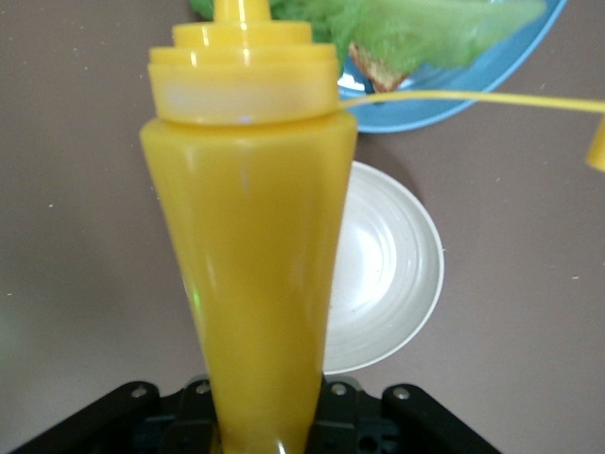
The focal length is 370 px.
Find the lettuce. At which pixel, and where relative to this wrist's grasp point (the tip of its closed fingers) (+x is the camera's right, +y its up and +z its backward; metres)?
[415,23], offset (0.067, 0.165, -0.022)

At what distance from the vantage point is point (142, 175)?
27.5cm

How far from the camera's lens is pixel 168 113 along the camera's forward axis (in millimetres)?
66

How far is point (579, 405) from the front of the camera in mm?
360

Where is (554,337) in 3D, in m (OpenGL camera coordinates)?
(0.223, -0.097, -0.324)

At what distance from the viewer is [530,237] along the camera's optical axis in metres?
0.283

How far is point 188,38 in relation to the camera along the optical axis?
0.206 ft

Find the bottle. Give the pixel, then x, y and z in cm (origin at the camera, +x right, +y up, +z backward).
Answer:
[251, 235], at (-1.0, -0.1, -7.0)

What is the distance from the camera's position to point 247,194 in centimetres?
6.6

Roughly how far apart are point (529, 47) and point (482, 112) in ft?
0.166

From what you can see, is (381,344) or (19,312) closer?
(381,344)

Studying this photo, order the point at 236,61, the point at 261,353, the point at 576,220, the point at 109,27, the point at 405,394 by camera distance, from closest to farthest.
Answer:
the point at 236,61 < the point at 261,353 < the point at 405,394 < the point at 109,27 < the point at 576,220

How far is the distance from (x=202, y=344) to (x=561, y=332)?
348mm

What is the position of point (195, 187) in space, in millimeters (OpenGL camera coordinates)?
(-20, 7, -66)

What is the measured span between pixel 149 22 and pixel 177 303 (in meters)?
0.220

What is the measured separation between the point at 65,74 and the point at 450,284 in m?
0.326

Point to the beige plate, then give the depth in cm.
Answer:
(387,270), 29.5 cm

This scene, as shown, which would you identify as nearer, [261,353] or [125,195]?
[261,353]

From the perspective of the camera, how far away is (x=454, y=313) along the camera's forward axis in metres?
0.318

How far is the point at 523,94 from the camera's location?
0.239m

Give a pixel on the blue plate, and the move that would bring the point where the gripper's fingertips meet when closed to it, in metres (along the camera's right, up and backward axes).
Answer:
(443, 104), offset (0.096, 0.135, -0.058)
